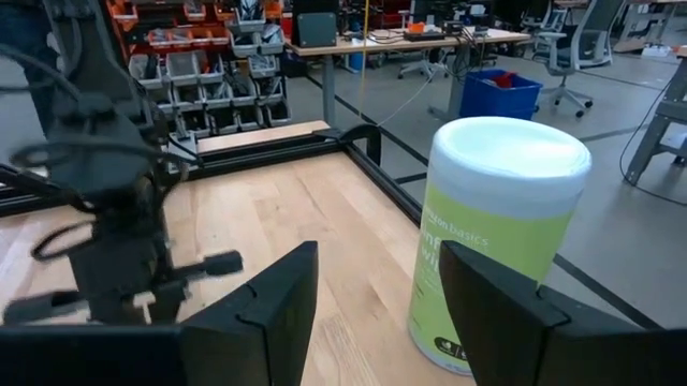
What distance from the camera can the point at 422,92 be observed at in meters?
3.83

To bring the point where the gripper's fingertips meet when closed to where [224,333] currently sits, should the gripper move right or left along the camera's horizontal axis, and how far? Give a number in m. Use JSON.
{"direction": "left", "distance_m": 0.026}

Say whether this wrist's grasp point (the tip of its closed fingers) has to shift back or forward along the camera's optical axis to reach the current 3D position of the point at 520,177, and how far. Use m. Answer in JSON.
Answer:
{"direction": "forward", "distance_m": 0.097}

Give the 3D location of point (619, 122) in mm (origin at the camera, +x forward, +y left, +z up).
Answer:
(3002, -2406, 629)

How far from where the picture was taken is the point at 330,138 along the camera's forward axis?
71.6cm

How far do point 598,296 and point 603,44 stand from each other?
255.0cm

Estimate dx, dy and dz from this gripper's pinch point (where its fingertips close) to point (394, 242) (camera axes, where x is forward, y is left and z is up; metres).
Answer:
(0.362, -0.056, -0.047)

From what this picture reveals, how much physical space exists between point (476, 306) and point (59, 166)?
0.27 m

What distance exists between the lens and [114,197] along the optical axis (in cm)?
24.7

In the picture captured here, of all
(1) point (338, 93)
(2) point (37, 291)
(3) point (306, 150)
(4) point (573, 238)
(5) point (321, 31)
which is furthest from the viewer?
(1) point (338, 93)

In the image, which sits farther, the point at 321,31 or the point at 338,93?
the point at 338,93

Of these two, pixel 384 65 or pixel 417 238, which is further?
pixel 384 65

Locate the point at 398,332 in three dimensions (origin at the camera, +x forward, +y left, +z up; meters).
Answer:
(0.354, -0.055, -0.142)

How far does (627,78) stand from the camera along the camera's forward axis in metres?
4.11

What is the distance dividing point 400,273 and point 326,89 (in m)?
2.35

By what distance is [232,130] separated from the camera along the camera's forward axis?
2149 mm

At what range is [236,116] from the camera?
2.14 metres

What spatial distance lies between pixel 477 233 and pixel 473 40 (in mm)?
2664

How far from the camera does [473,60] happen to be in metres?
2.88

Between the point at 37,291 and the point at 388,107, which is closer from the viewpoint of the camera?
the point at 37,291

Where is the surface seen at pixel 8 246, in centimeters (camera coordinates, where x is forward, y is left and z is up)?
(47.1, 46.3, -7.1)

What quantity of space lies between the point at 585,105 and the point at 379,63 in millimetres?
2606

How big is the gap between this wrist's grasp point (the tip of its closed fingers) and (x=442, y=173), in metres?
0.14

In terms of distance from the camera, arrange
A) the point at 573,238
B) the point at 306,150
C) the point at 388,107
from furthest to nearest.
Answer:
the point at 388,107
the point at 573,238
the point at 306,150

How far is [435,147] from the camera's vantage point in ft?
0.81

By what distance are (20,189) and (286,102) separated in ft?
5.98

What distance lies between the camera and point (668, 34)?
4633 mm
